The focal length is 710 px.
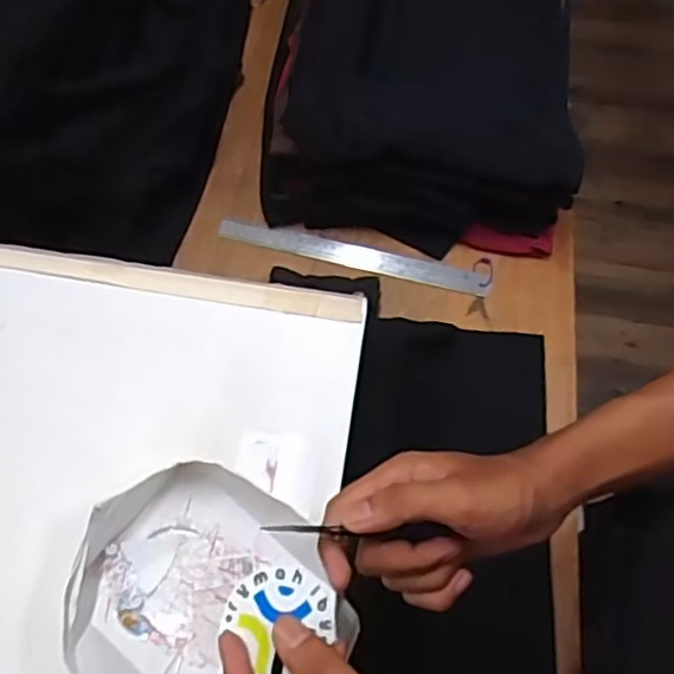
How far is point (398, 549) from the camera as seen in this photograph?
1.354ft

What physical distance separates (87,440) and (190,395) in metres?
0.086

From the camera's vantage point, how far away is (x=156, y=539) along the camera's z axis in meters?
0.544

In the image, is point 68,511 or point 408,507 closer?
point 408,507

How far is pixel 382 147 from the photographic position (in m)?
0.727

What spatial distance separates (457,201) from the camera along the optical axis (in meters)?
0.783

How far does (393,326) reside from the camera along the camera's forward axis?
734mm

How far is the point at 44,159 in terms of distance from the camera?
26.98 inches

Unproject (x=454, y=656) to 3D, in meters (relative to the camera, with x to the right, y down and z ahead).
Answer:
(0.109, 0.290, 0.687)

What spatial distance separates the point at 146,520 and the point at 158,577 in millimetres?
40

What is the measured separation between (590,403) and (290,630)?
1.304 metres

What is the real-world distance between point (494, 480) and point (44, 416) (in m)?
0.373

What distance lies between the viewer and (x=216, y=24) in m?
0.865

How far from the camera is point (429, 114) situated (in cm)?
83.8

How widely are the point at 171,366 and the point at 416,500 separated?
0.282 m

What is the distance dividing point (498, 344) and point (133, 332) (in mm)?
384

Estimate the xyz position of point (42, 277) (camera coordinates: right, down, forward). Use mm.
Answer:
(-259, -54, 629)

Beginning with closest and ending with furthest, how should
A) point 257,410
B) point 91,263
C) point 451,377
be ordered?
point 257,410 → point 91,263 → point 451,377

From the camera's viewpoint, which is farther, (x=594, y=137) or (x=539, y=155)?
(x=594, y=137)

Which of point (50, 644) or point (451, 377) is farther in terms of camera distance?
point (451, 377)

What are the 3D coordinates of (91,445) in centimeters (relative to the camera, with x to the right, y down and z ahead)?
(-19.3, 8.4, 58.0)

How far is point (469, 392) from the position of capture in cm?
72.6

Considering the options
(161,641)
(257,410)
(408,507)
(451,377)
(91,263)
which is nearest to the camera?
(408,507)
